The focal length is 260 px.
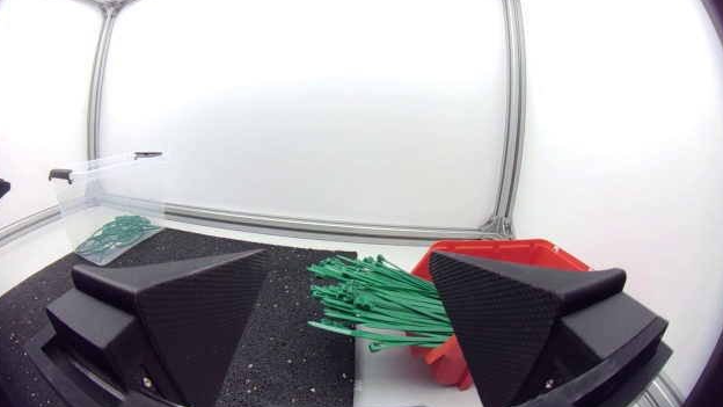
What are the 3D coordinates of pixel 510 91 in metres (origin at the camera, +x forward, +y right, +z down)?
(0.541, 0.377, -0.275)

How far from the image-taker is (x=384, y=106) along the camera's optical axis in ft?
1.90

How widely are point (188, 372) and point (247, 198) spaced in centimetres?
63.8

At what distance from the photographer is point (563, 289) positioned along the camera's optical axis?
0.135 ft

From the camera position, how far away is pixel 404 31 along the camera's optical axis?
1.735 feet

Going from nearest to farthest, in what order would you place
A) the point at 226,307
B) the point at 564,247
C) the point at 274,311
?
the point at 226,307, the point at 274,311, the point at 564,247

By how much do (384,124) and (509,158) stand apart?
0.32 metres

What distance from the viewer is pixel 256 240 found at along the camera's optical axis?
561mm

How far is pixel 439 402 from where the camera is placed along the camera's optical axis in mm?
206

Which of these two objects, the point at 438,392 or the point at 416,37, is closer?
the point at 438,392

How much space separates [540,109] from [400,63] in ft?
1.14

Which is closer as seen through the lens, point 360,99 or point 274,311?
point 274,311

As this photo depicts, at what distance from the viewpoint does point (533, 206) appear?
0.51m

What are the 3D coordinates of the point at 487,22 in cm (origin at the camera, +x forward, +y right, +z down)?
(51.3, 33.7, -46.6)

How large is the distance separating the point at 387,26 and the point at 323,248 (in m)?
0.54

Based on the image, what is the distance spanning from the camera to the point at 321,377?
0.23 m

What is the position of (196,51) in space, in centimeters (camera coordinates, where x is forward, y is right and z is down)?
(52.4, -44.8, -40.8)

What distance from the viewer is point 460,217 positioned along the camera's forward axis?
2.123 feet

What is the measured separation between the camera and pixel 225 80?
551 mm

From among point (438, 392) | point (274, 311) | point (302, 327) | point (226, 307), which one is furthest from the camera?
point (274, 311)

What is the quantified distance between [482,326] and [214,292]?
0.255ft

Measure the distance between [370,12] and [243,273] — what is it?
65.3 cm

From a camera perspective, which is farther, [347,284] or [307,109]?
[307,109]
